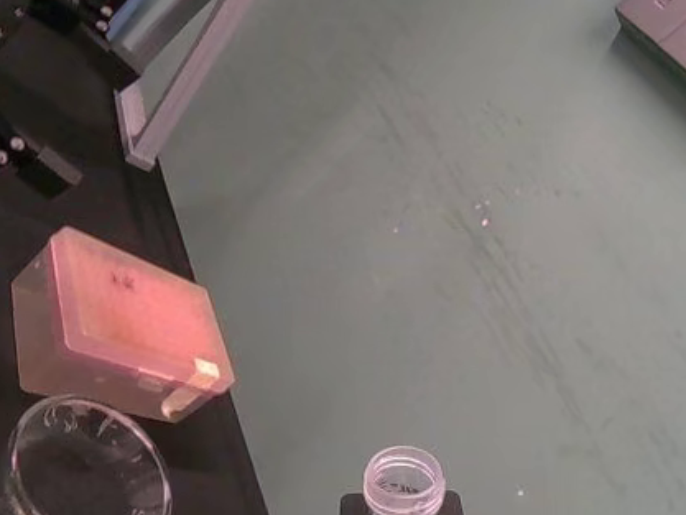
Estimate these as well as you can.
(1) What's the z-distance of the spot at pixel (629,55) from the camera? Answer in m. Number only.
Solution: 0.793
(2) What's the distance to the spot at pixel (318,104) from the camera position? Answer in m. Number only.
Solution: 1.077
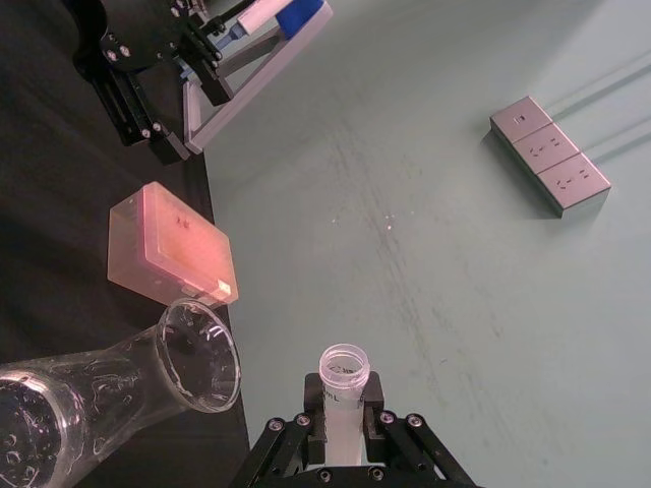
(3) What's the z-distance of the spot at pixel (610,200) from the camera? Answer in m. Number only.
Solution: 0.693
(4) What's the distance to the spot at pixel (274,354) from the camera position? Answer in m. Number only.
Solution: 0.837
